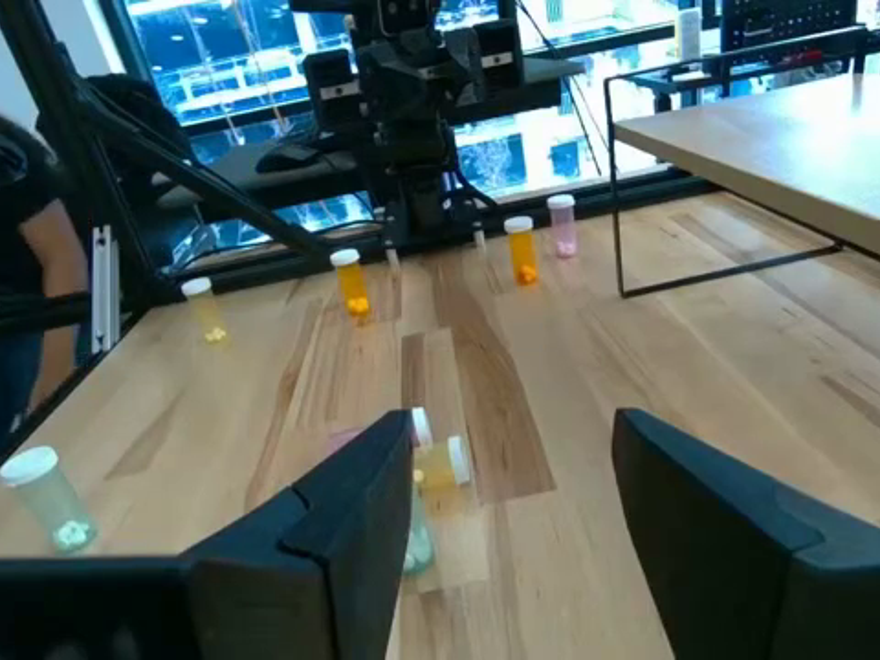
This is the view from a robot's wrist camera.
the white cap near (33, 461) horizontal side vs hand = left
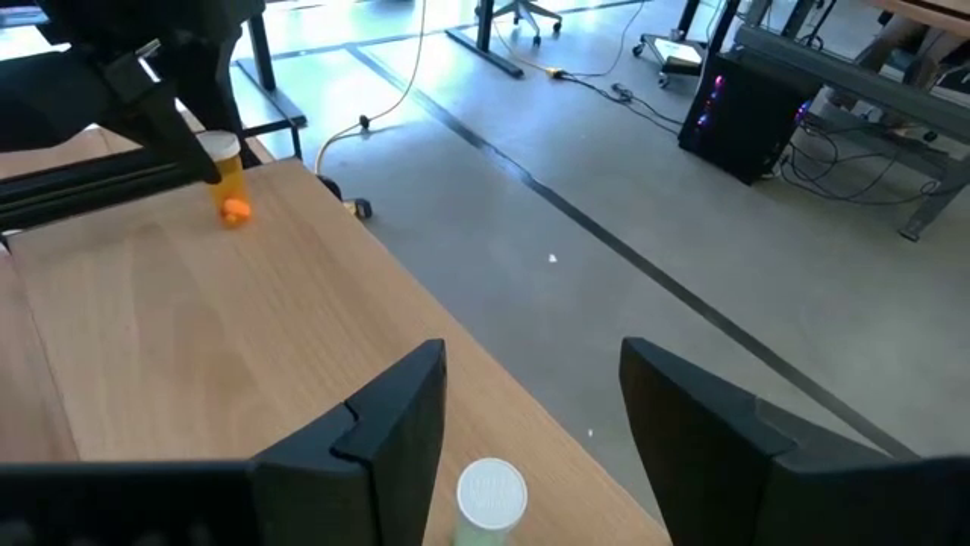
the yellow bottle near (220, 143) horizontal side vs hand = left
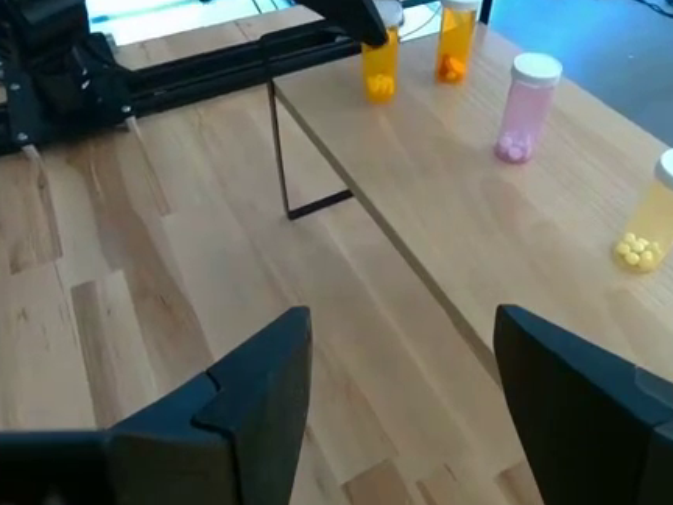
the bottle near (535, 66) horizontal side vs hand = right
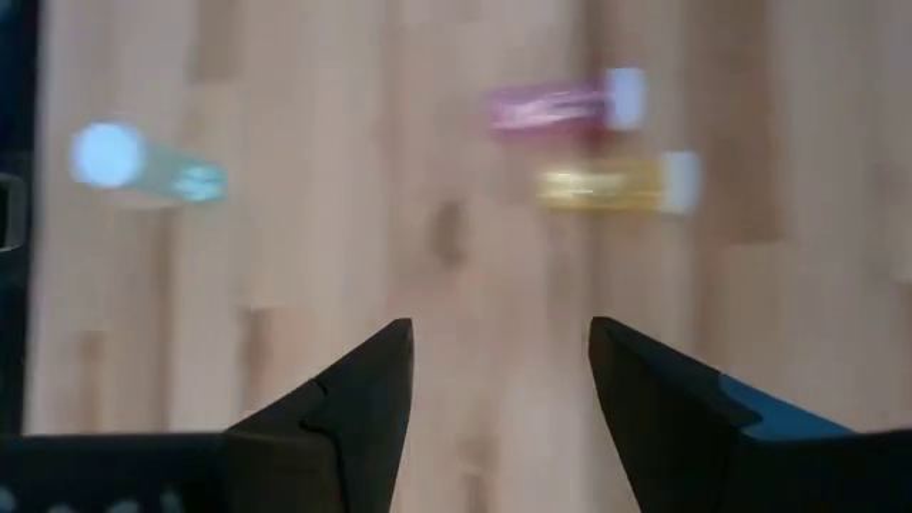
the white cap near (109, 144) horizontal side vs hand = left
